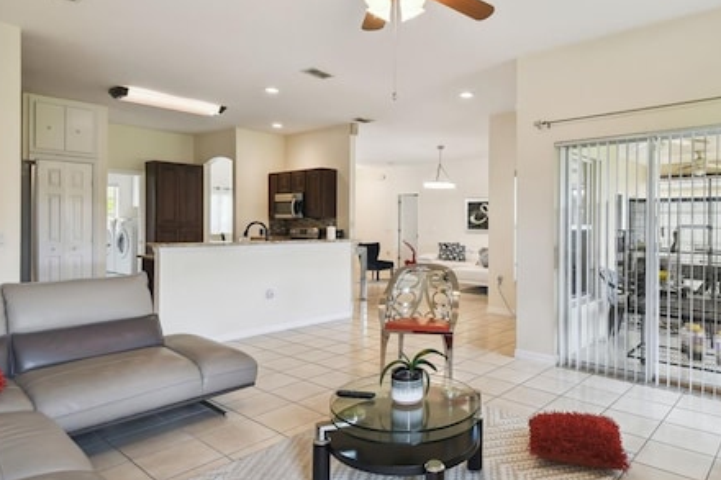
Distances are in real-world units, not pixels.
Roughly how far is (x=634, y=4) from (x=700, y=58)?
65 cm

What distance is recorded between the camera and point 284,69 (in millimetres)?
4842

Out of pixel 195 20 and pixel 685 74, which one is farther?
pixel 195 20

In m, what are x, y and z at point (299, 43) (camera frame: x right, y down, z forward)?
(-0.51, -1.72, 4.09)

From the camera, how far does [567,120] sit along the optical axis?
12.4ft

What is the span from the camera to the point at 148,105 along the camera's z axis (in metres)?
6.03

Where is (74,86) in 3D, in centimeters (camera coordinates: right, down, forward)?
(-319, -177, 569)

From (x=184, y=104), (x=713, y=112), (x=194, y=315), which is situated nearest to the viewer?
(x=713, y=112)

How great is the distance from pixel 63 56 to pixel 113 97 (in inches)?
45.9

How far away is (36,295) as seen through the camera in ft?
10.2

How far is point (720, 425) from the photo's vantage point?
8.94 feet

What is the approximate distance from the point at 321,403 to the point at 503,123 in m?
4.51

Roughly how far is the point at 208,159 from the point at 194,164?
1.20 feet

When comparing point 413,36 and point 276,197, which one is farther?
point 276,197

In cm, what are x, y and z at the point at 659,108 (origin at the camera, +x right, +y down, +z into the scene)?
(229, -100, 325)

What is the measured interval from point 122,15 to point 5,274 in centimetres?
223

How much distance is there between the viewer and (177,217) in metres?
8.04

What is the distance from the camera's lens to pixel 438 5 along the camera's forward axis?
10.6 feet

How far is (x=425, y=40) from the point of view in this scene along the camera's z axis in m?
3.83

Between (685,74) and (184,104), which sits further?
(184,104)

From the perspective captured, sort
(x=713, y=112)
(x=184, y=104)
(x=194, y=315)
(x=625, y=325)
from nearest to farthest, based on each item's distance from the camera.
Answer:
(x=713, y=112) < (x=625, y=325) < (x=194, y=315) < (x=184, y=104)

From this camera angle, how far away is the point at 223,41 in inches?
163

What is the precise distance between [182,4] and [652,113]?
11.8 ft
